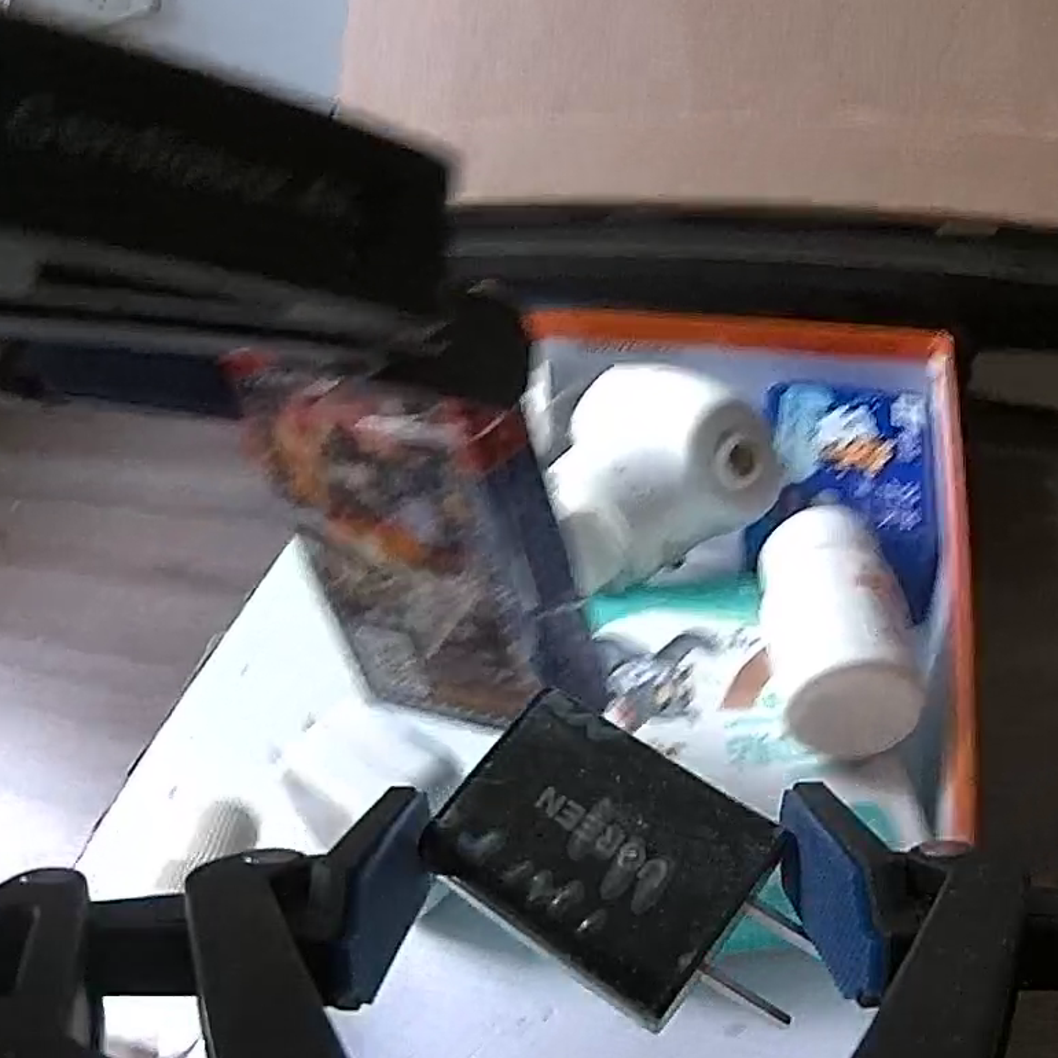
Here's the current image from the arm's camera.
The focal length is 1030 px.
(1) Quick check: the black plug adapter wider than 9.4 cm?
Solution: No
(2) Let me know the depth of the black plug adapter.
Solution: It's 12.9 cm away.
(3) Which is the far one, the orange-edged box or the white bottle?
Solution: The orange-edged box is farther.
